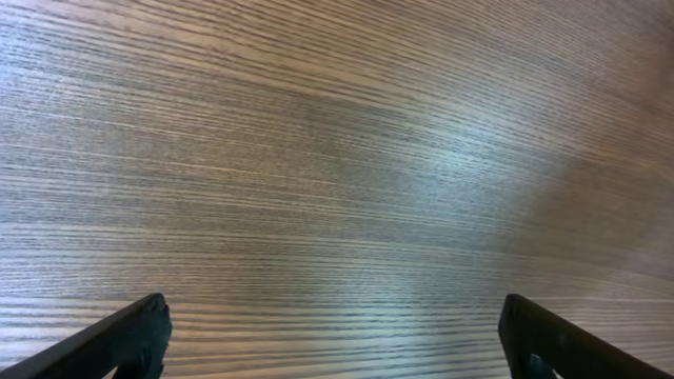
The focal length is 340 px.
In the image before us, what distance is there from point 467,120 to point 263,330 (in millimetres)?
181

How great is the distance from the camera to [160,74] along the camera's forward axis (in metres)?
0.16

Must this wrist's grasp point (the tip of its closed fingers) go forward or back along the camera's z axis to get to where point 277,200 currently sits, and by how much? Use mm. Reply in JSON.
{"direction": "forward", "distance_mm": 93}

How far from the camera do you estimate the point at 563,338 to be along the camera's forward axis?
6.9 cm

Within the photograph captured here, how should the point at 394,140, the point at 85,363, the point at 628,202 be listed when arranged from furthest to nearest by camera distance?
the point at 628,202 > the point at 394,140 > the point at 85,363

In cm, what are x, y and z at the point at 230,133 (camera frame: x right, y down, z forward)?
(-5.4, -2.9, 17.2)

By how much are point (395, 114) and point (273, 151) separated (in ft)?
0.24

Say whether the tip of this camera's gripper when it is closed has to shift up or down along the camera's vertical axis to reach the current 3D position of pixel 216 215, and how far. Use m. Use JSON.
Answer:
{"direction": "up", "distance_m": 0.021}

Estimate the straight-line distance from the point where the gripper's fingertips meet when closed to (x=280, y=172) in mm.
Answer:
104

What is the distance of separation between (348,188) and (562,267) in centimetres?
21.4

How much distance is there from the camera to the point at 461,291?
251 millimetres

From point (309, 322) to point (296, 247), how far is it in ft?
0.17

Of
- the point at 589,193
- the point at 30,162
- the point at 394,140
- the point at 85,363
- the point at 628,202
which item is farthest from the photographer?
the point at 628,202

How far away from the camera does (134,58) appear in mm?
151

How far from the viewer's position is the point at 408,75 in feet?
0.65

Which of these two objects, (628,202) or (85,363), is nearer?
(85,363)

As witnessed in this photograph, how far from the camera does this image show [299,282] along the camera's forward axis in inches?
8.03

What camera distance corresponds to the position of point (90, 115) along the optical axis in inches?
5.89

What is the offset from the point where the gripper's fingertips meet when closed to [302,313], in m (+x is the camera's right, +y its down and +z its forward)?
(-0.021, 0.042, 0.114)

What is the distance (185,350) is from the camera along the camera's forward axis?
0.621ft

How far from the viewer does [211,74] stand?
16.3 centimetres

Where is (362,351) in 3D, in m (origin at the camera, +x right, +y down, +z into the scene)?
(0.017, 0.110, 0.233)

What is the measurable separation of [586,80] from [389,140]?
165 millimetres

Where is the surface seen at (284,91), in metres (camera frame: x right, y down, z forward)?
(-0.028, -0.051, 0.176)

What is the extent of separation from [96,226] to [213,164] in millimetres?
61

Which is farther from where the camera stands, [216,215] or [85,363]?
[216,215]
